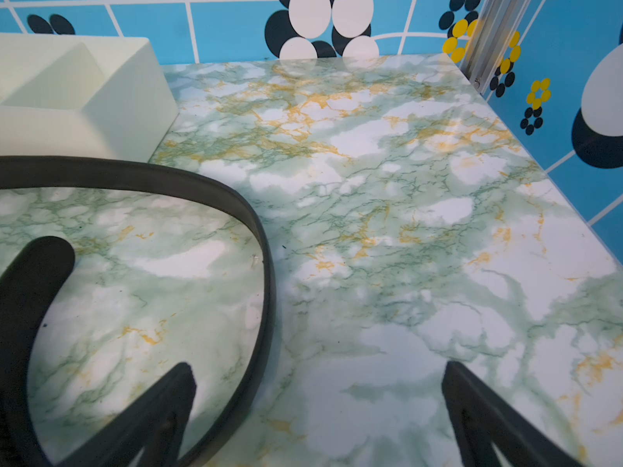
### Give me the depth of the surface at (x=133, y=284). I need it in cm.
18.0 cm

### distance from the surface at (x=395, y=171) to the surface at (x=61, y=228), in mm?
284 mm

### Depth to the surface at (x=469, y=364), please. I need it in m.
0.156 m

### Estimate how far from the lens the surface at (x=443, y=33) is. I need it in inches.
15.1 in

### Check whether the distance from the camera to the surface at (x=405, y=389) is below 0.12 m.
no

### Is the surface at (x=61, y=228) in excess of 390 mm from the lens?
no

